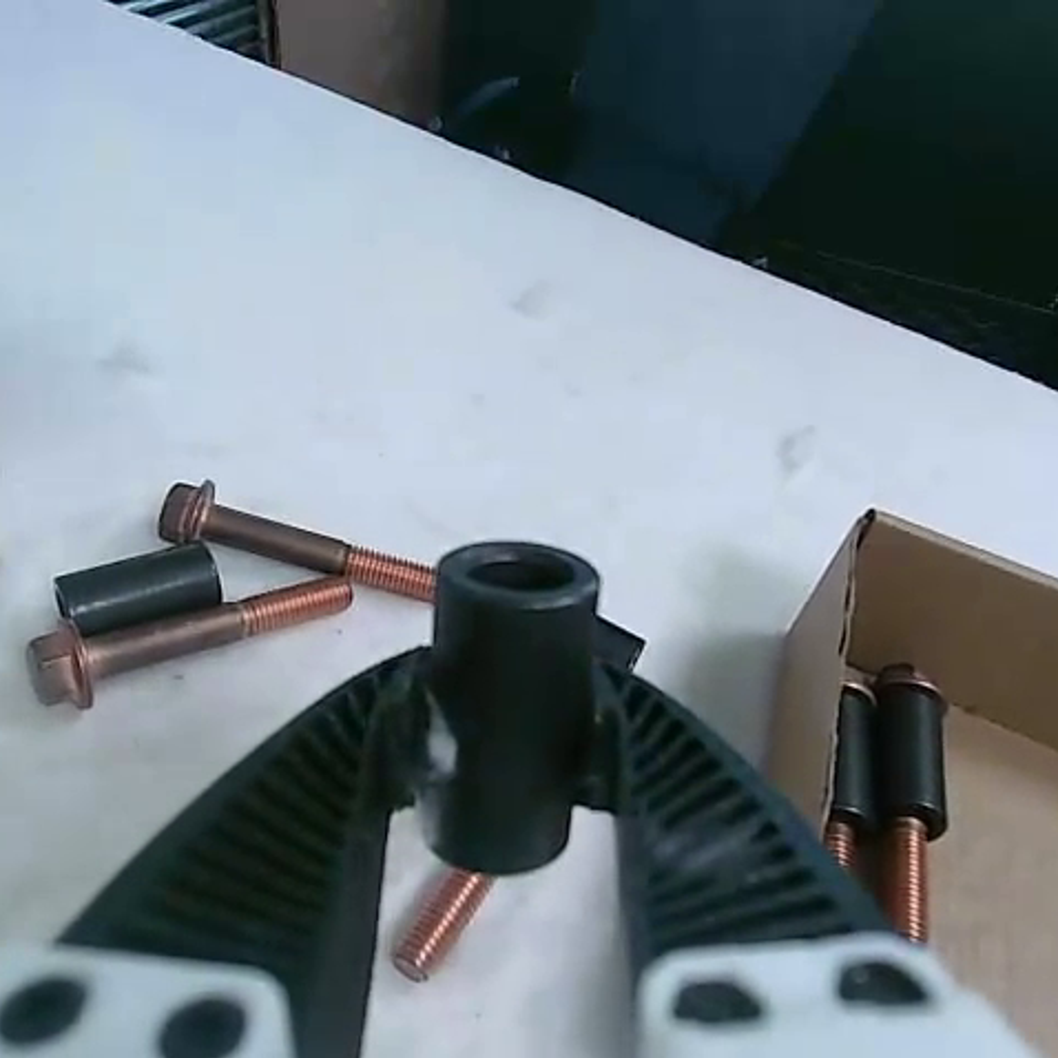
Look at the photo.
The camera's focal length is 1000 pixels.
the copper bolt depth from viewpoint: 201 millimeters
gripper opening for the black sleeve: 20 millimeters
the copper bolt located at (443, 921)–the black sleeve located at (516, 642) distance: 108 millimeters
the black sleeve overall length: 43 millimeters
